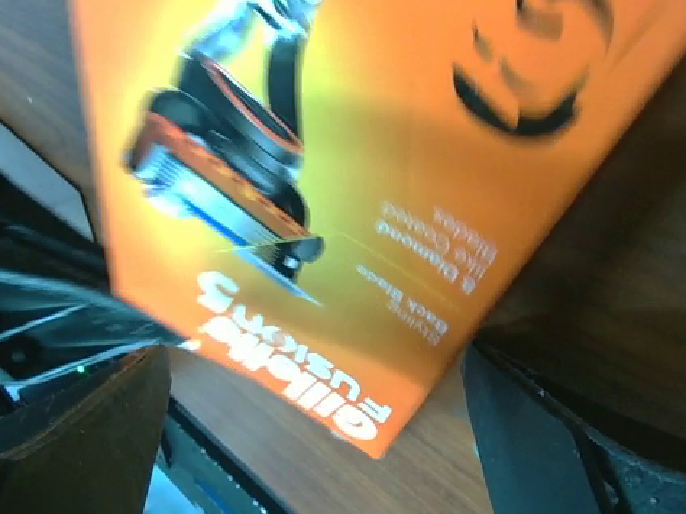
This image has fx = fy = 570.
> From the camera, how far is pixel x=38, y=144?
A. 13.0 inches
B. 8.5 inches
A. 13.0 inches
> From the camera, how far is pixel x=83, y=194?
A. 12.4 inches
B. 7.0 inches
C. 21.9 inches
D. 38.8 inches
A. 12.4 inches
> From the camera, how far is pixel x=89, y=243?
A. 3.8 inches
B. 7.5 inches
B. 7.5 inches
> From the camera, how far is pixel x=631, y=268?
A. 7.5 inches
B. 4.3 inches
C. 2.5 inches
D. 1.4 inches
B. 4.3 inches
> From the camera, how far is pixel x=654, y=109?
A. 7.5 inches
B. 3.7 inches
B. 3.7 inches
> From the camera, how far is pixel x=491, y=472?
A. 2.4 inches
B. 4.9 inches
B. 4.9 inches
